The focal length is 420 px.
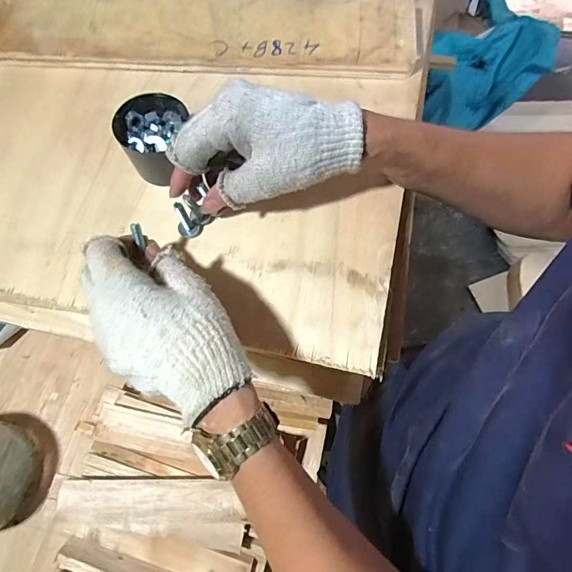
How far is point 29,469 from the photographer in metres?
0.575

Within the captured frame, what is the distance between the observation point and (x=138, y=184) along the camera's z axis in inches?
15.02

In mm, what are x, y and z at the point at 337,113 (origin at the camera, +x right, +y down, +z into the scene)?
(37, -123, 299)

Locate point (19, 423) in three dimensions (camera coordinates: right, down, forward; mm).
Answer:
(-383, 198, 602)

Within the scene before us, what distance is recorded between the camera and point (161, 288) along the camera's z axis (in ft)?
0.896

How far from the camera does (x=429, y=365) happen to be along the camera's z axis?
1.252ft

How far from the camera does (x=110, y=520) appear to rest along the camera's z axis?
489mm

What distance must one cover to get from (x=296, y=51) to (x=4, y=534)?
68.6 cm

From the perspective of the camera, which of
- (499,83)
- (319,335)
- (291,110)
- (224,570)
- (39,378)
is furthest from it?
(499,83)

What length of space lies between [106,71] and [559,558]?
508mm

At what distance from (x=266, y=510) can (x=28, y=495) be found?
1.610ft

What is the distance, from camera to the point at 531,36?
103.7 centimetres

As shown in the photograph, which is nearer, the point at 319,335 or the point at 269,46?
the point at 319,335

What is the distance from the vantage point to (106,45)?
0.414 metres

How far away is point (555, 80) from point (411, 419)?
1744 millimetres

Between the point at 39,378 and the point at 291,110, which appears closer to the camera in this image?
the point at 291,110

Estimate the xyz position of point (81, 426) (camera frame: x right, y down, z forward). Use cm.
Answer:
(-26.9, 18.4, 54.9)

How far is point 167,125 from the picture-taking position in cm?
36.9

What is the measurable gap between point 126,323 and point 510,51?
47.15 inches

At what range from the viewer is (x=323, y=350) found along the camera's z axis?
327mm

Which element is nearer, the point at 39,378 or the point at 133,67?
the point at 133,67

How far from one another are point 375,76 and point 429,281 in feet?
3.543

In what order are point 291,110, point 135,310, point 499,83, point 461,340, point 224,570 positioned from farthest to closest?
point 499,83, point 224,570, point 461,340, point 291,110, point 135,310
